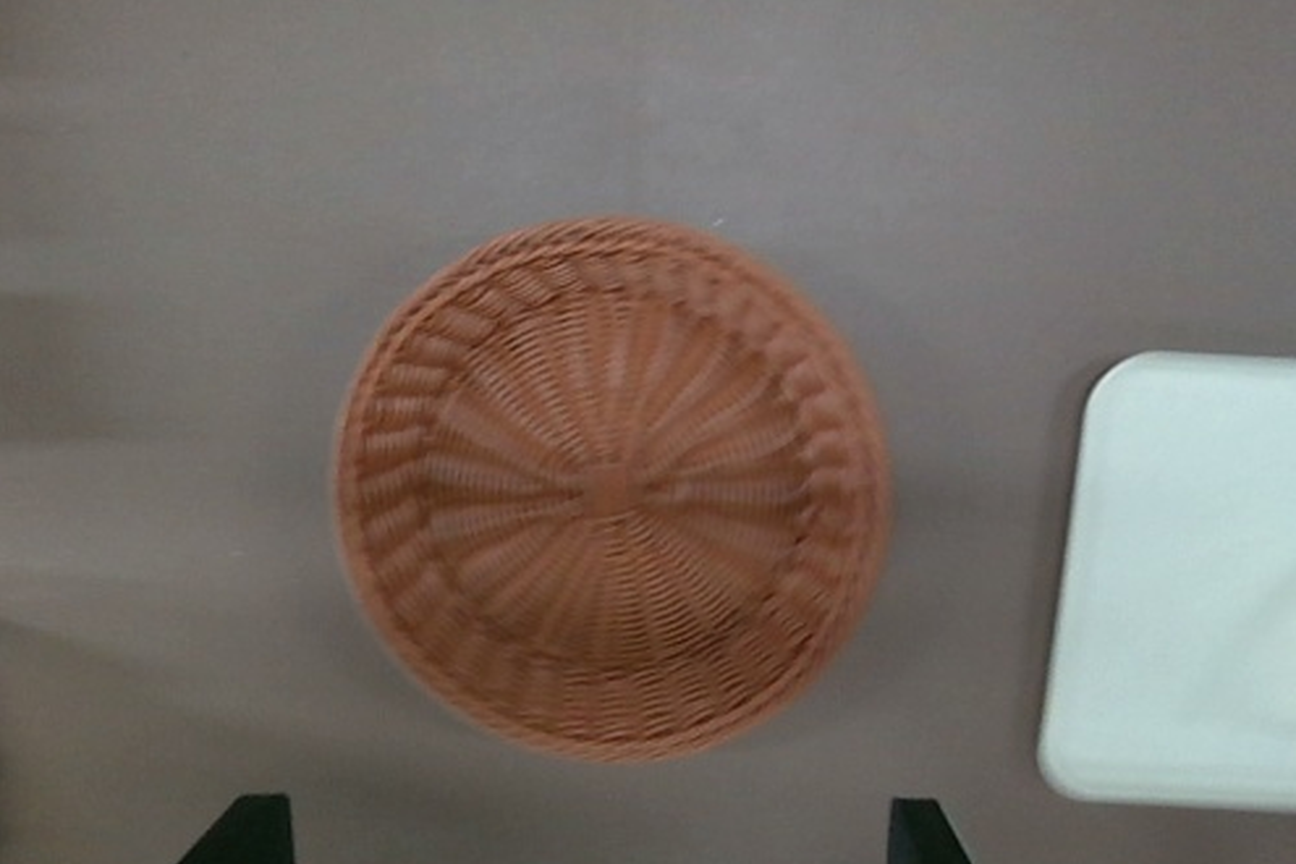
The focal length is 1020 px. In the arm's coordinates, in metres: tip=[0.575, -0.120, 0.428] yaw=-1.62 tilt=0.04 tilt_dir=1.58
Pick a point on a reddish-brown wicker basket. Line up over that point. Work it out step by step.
Reddish-brown wicker basket: pixel (611, 462)
Spot straight below the gripper: (677, 458)
Offset right in the picture ≈ -0.037 m
Offset up in the picture ≈ -0.002 m
Picture right, in the arm's axes = (cos(yaw), sin(yaw)) = (cos(-1.62), sin(-1.62)) = (-0.049, -0.999)
Picture up, in the arm's axes = (-sin(yaw), cos(yaw)) = (0.999, -0.049)
Move = offset right × picture right + offset up × picture up = -0.037 × (-0.049, -0.999) + (-0.002) × (0.999, -0.049) = (0.000, 0.037) m
New position = tip + move = (0.575, -0.120) + (0.000, 0.037) = (0.575, -0.083) m
Length of the move = √(0.000² + 0.037²) = 0.037 m
Lined up already (within 0.02 m)? 0.037 ≥ 0.02, so no
